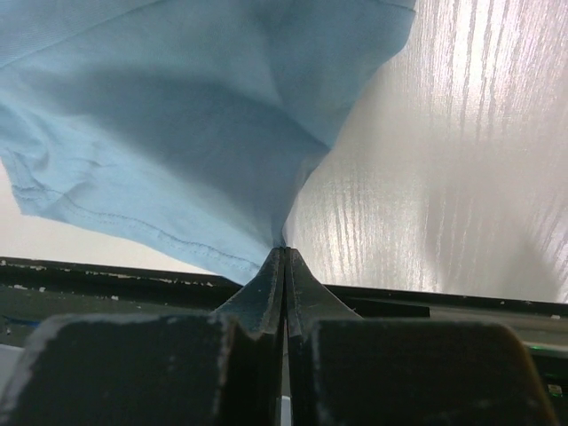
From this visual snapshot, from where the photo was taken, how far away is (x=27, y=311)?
1.096ft

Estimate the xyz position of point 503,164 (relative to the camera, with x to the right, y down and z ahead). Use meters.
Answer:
(0.089, -0.018, 0.141)

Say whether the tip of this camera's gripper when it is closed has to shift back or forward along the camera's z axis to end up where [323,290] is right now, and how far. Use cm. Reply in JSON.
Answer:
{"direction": "back", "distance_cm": 5.5}

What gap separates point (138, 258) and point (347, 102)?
18.5cm

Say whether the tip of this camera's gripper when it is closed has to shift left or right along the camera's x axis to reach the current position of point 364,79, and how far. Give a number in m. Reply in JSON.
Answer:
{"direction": "right", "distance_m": 0.031}

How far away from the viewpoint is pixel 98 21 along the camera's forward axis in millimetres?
139

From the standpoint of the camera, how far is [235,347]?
38 millimetres

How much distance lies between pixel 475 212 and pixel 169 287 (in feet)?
0.69

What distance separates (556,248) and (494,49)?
0.333 ft

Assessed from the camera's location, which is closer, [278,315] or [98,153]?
[278,315]

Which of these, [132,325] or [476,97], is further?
[476,97]

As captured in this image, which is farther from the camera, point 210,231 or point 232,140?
point 210,231

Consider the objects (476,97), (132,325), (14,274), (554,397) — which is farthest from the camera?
(14,274)

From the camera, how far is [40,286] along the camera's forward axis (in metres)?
0.30

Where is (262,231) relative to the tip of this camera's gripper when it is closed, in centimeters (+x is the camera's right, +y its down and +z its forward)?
(-1.2, -0.5, 3.9)

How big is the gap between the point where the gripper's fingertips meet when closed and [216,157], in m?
0.06

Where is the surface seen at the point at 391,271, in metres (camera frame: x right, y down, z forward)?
(0.059, 0.035, 0.194)

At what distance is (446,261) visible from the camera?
0.18 metres

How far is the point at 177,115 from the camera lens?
0.16 meters

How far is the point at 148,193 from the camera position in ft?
0.63

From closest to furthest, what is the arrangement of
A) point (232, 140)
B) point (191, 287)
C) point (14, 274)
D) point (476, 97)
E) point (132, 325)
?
1. point (132, 325)
2. point (476, 97)
3. point (232, 140)
4. point (191, 287)
5. point (14, 274)

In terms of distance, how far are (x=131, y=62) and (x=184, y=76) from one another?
24 millimetres

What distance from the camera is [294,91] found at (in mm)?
140

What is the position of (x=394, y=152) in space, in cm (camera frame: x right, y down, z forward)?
(4.6, -2.4, 14.8)

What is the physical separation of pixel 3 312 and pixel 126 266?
20.3 centimetres

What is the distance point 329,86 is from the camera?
5.33 inches

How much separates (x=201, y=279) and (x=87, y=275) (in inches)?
4.05
